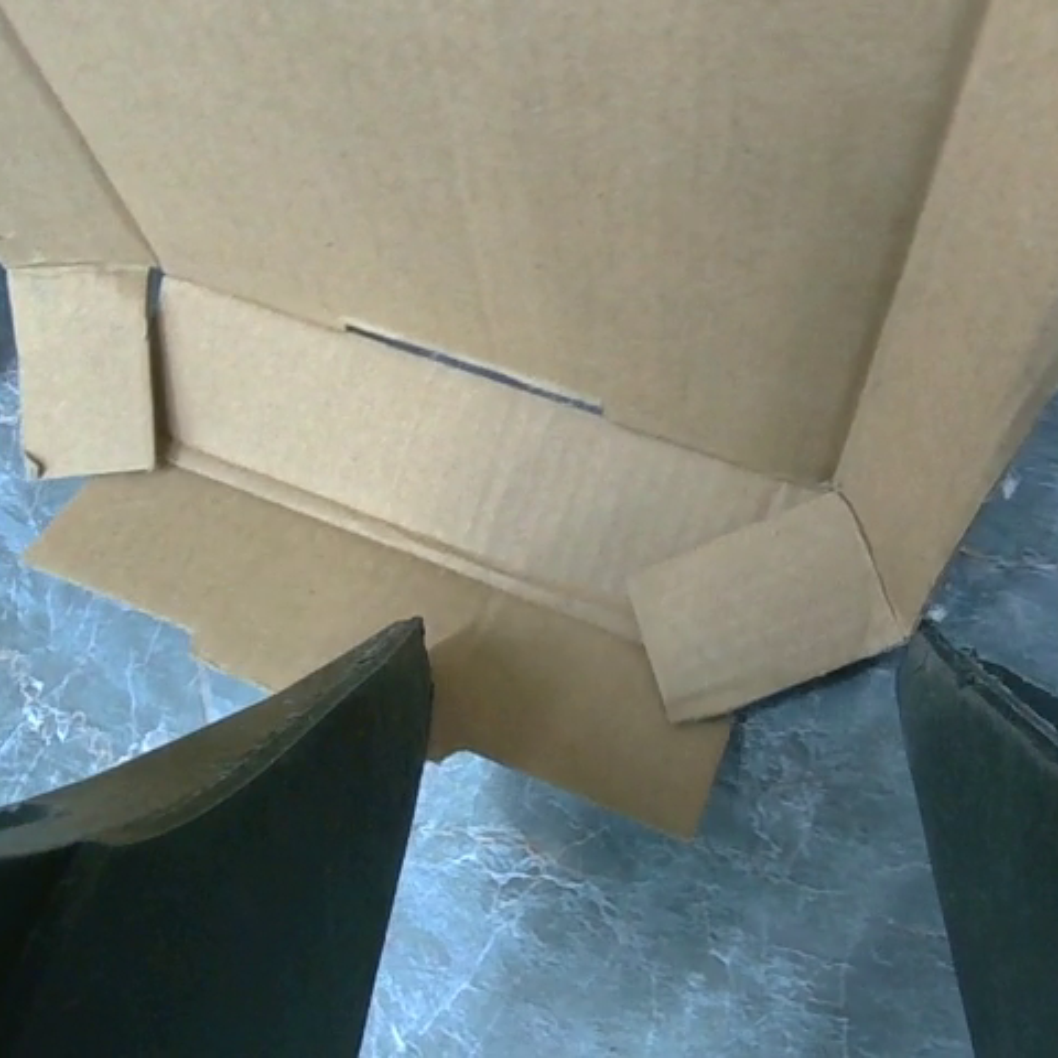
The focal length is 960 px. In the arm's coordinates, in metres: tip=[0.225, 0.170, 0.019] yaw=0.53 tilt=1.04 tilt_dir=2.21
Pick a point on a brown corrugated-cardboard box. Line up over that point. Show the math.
Brown corrugated-cardboard box: pixel (583, 373)
Going straight down, the gripper lands at: (663, 639)
Gap right in the image ≈ -0.011 m
Gap up in the image ≈ 0.041 m
Image right, in the arm's axes = (cos(yaw), sin(yaw)) = (cos(0.53), sin(0.53)) = (0.863, 0.506)
Image up, in the arm's axes = (-sin(yaw), cos(yaw)) = (-0.506, 0.863)
Move = gap right * image right + gap up * image up = -0.011 * (0.863, 0.506) + 0.041 * (-0.506, 0.863) = (-0.030, 0.030) m
Goal = tip + move = (0.225, 0.170) + (-0.030, 0.030) = (0.195, 0.200) m
Distance to move = sqrt((-0.030)^2 + 0.030^2) = 0.042 m
Lined up already (within 0.02 m)? 0.042 >= 0.02, so no
